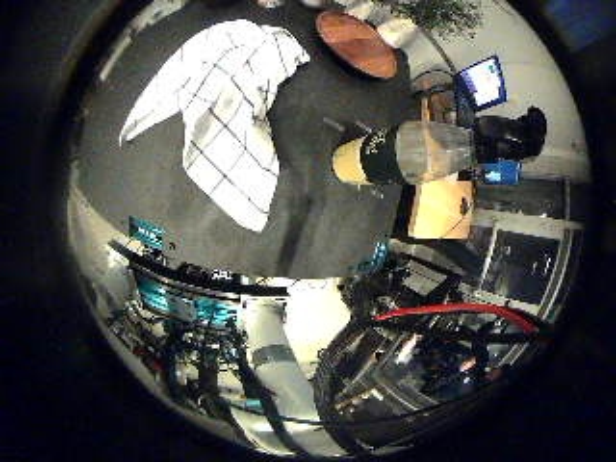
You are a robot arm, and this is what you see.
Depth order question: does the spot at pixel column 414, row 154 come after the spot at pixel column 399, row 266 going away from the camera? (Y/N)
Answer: N
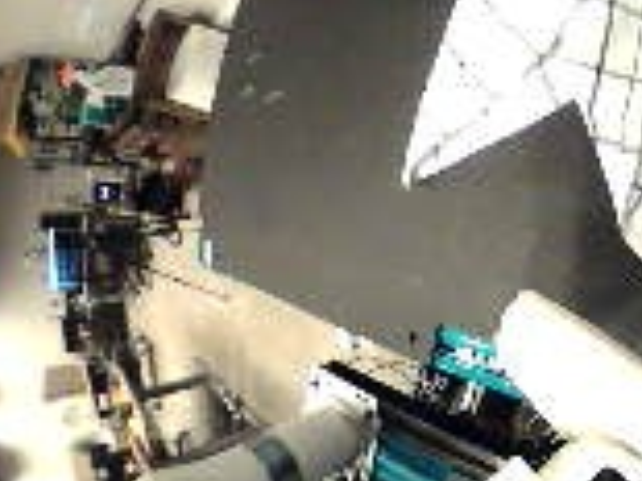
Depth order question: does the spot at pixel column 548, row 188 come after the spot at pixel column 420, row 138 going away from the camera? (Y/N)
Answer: N
